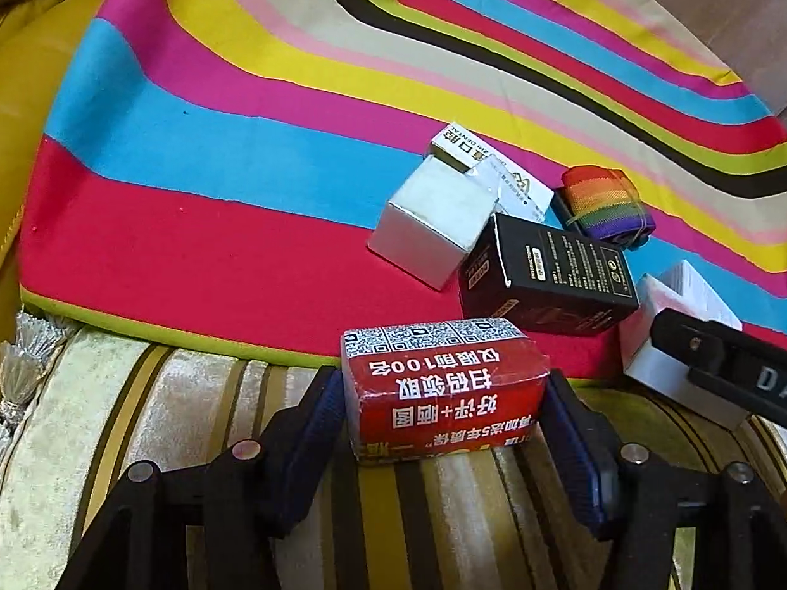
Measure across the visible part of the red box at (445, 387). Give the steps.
Real size: about 3.9 cm
Edge pixels: (440, 322), (451, 453)
Size in pixels = sqrt((451 - 440)^2 + (453 - 322)^2) = 131 px
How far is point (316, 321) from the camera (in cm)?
15.2
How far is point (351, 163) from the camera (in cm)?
20.3
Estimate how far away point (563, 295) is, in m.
0.160
